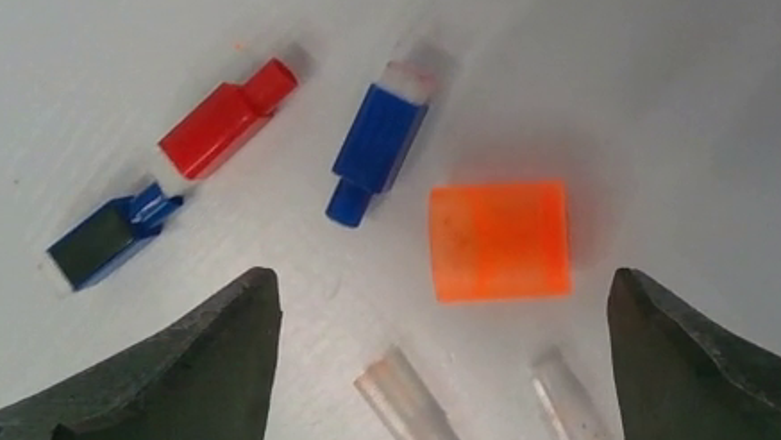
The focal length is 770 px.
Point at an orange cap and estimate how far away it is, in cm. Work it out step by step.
Pixel: (501, 220)
Endpoints: (432, 245), (567, 237)
Size in the image = √((567 - 432)² + (245 - 237)²) = 135 px
Physical size ≈ 3.0 cm
Distance from the camera = focal length × physical size / size in the image = 770 × 3.0 / 135 = 17.1 cm
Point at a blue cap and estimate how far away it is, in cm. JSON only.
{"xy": [349, 199], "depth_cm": 18.0}
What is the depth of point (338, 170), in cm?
17.8
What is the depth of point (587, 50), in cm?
17.5
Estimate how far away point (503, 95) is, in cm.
18.0
